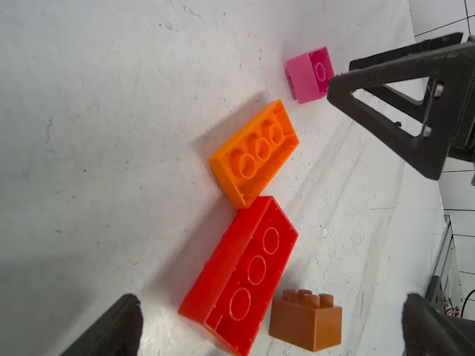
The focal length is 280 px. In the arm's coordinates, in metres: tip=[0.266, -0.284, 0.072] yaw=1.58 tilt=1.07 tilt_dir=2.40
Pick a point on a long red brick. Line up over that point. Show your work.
Long red brick: at (241, 276)
Going straight down, the gripper lands at: (177, 283)
Gap right in the image ≈ 0.023 m
Gap up in the image ≈ 0.002 m
Image right, in the arm's axes = (cos(yaw), sin(yaw)) = (cos(1.58), sin(1.58)) = (-0.009, 1.000)
Image up, in the arm's axes = (-sin(yaw), cos(yaw)) = (-1.000, -0.009)
Move = gap right × image right + gap up × image up = 0.023 × (-0.009, 1.000) + 0.002 × (-1.000, -0.009) = (-0.002, 0.023) m
Goal = tip + move = (0.266, -0.284) + (-0.002, 0.023) = (0.264, -0.261) m
Length of the move = √((-0.002)² + 0.023²) = 0.023 m
Lined up already (within 0.02 m)? 0.023 ≥ 0.02, so no
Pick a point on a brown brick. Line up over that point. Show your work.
Brown brick: at (306, 320)
Going straight down, the gripper lands at: (177, 283)
Gap right in the image ≈ 0.068 m
Gap up in the image ≈ -0.026 m
Image right, in the arm's axes = (cos(yaw), sin(yaw)) = (cos(1.58), sin(1.58)) = (-0.009, 1.000)
Image up, in the arm's axes = (-sin(yaw), cos(yaw)) = (-1.000, -0.009)
Move = gap right × image right + gap up × image up = 0.068 × (-0.009, 1.000) + (-0.026) × (-1.000, -0.009) = (0.025, 0.068) m
Goal = tip + move = (0.266, -0.284) + (0.025, 0.068) = (0.291, -0.216) m
Length of the move = √(0.025² + 0.068²) = 0.072 m
Lined up already (within 0.02 m)? 0.072 ≥ 0.02, so no
